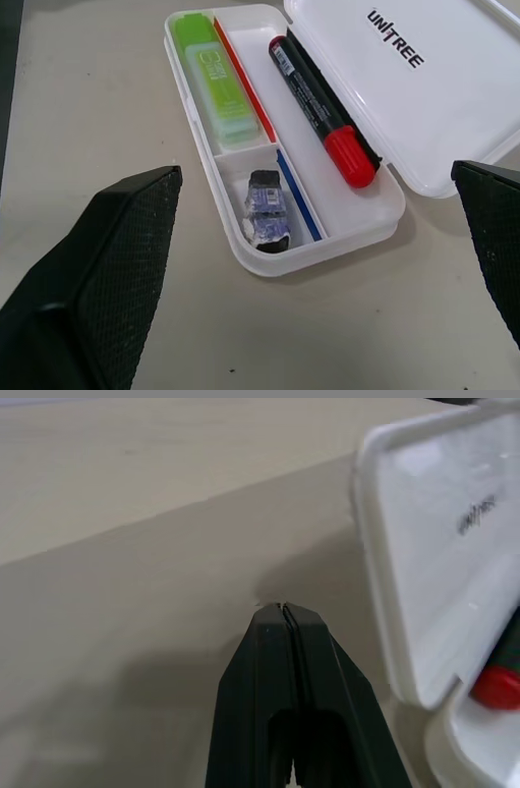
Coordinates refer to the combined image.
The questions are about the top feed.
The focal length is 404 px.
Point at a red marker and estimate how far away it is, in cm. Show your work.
Location: (322, 112)
Opposite edges: (308, 119), (332, 105)
Apparent span = √((332 − 308)² + (119 − 105)²) = 28 px
Actual span ≈ 1.6 cm
Distance = focal length × actual span ÷ apparent span = 404 × 1.6 ÷ 28 = 23.1 cm
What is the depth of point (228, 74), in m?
0.247
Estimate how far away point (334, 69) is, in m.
0.260
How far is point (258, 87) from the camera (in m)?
0.268
